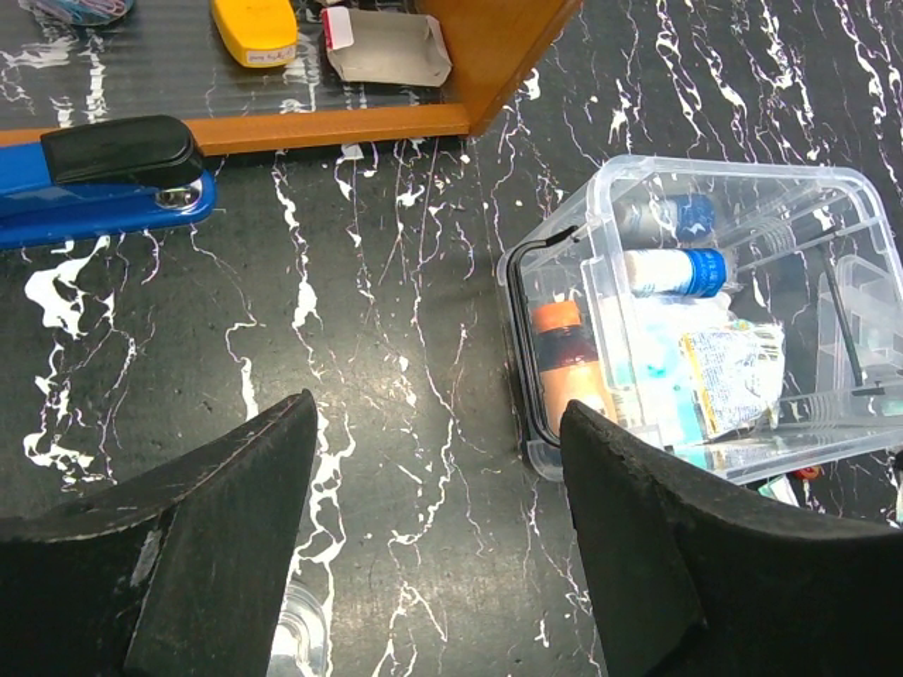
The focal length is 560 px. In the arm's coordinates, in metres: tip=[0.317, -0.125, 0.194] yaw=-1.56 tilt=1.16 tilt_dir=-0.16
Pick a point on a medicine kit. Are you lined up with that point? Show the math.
Medicine kit: pixel (713, 302)
Going straight down, the gripper lands at: (324, 450)
Error right in the picture ~ 0.281 m
Error up in the picture ~ 0.116 m
Picture right, in the arm's axes = (cos(yaw), sin(yaw)) = (cos(-1.56), sin(-1.56)) = (0.011, -1.000)
Picture up, in the arm's axes = (-sin(yaw), cos(yaw)) = (1.000, 0.011)
Move = error right * picture right + error up * picture up = 0.281 * (0.011, -1.000) + 0.116 * (1.000, 0.011) = (0.119, -0.280) m
Target = tip + move = (0.317, -0.125) + (0.119, -0.280) = (0.436, -0.405) m
Distance to move = sqrt(0.119**2 + (-0.280)**2) = 0.304 m
Lined up (within 0.02 m)? 0.304 >= 0.02, so no
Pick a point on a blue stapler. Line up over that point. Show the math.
Blue stapler: pixel (120, 175)
Going straight down, the gripper lands at: (324, 450)
Error right in the picture ~ -0.111 m
Error up in the picture ~ 0.120 m
Picture right, in the arm's axes = (cos(yaw), sin(yaw)) = (cos(-1.56), sin(-1.56)) = (0.011, -1.000)
Picture up, in the arm's axes = (-sin(yaw), cos(yaw)) = (1.000, 0.011)
Move = error right * picture right + error up * picture up = -0.111 * (0.011, -1.000) + 0.120 * (1.000, 0.011) = (0.119, 0.112) m
Target = tip + move = (0.317, -0.125) + (0.119, 0.112) = (0.436, -0.013) m
Distance to move = sqrt(0.119**2 + 0.112**2) = 0.163 m
Already lined up (within 0.02 m)? 0.163 >= 0.02, so no
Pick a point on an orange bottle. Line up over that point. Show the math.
Orange bottle: pixel (566, 349)
Going straight down, the gripper lands at: (324, 450)
Error right in the picture ~ 0.132 m
Error up in the picture ~ 0.061 m
Picture right, in the arm's axes = (cos(yaw), sin(yaw)) = (cos(-1.56), sin(-1.56)) = (0.011, -1.000)
Picture up, in the arm's axes = (-sin(yaw), cos(yaw)) = (1.000, 0.011)
Move = error right * picture right + error up * picture up = 0.132 * (0.011, -1.000) + 0.061 * (1.000, 0.011) = (0.062, -0.131) m
Target = tip + move = (0.317, -0.125) + (0.062, -0.131) = (0.379, -0.256) m
Distance to move = sqrt(0.062**2 + (-0.131)**2) = 0.145 m
Already lined up (within 0.02 m)? 0.145 >= 0.02, so no
